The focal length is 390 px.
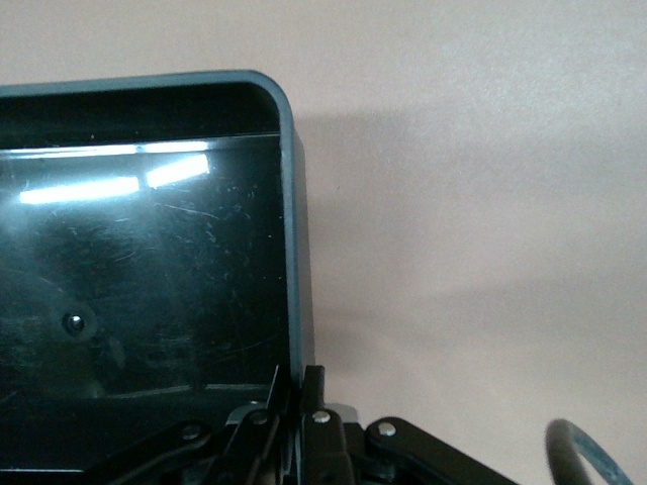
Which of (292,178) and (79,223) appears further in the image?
(79,223)

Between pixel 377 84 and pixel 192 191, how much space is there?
4.59 inches

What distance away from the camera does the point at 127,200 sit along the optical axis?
211 mm

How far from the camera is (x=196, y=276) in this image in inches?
8.59

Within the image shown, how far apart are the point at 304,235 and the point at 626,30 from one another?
0.202 m

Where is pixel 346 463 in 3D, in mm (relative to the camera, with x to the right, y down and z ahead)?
(5, 51, 90)

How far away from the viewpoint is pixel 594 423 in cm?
24.1

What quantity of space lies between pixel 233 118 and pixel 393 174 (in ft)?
0.323

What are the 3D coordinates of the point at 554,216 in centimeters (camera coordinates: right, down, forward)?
(13.0, -1.6, 22.1)

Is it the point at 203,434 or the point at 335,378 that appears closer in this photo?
the point at 203,434

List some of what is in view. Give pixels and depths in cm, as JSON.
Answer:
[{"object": "thin wall", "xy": [296, 232], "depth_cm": 13.3}]

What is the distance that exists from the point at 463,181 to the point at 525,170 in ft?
0.113

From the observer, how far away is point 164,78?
0.377 ft

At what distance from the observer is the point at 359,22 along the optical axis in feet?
0.687

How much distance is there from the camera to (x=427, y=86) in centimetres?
21.3

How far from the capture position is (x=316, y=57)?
214mm

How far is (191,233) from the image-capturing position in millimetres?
213

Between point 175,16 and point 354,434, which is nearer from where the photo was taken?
point 354,434
